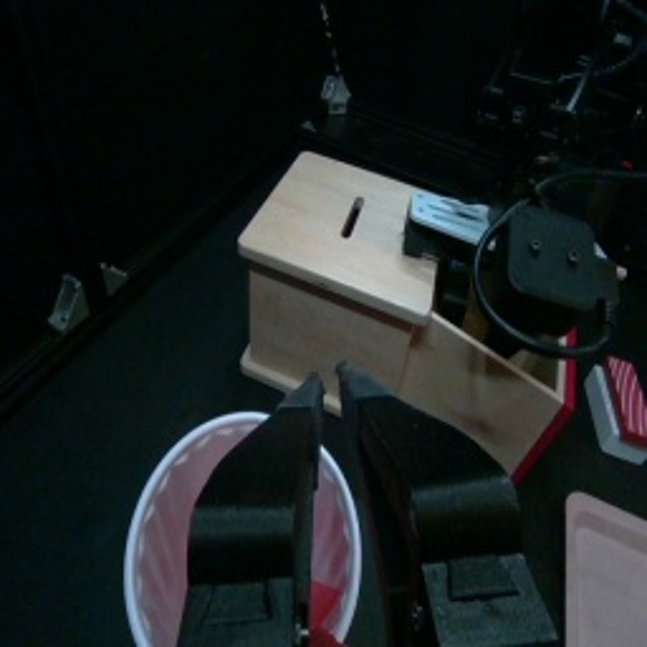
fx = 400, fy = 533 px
<question>Of the spot at 238,312 and the light wooden box at 342,241, which is a longer way from the camera?</question>
<answer>The spot at 238,312</answer>
<question>Can you tell me whether the spot at 170,312 or the spot at 291,279 is closer to the camera?</question>
<answer>The spot at 291,279</answer>
<question>Work out how far the spot at 170,312 is from the light wooden box at 342,241. I need it in mm.</question>
<answer>209 mm</answer>
